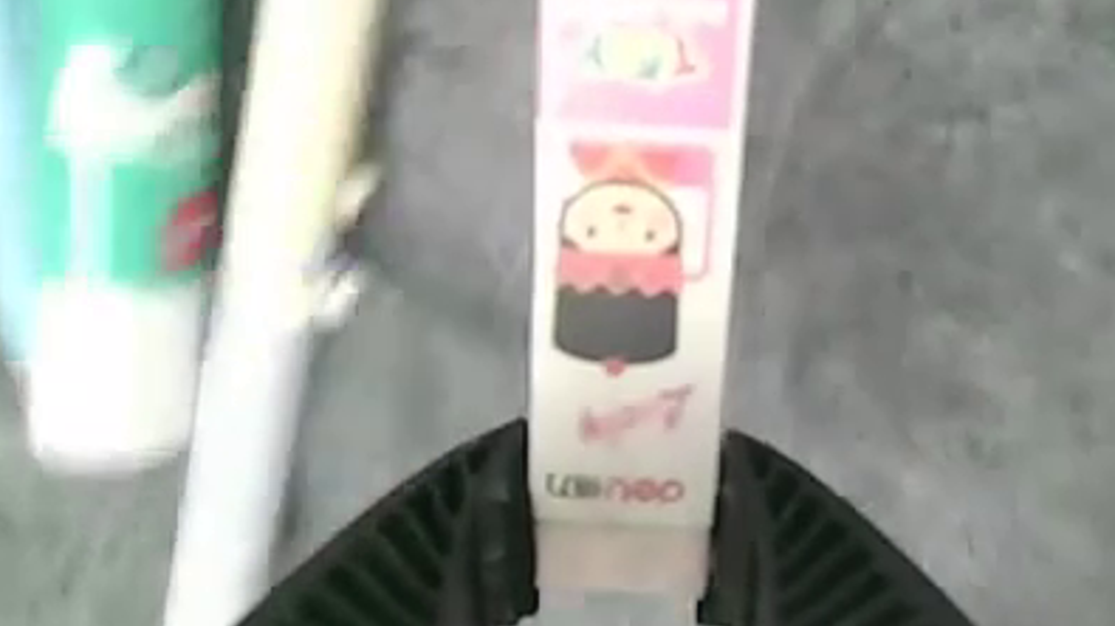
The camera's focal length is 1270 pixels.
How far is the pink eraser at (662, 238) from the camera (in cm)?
12.1
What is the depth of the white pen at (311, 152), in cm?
15.3
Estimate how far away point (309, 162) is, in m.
0.158
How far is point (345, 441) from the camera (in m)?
0.181
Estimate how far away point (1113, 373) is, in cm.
18.1
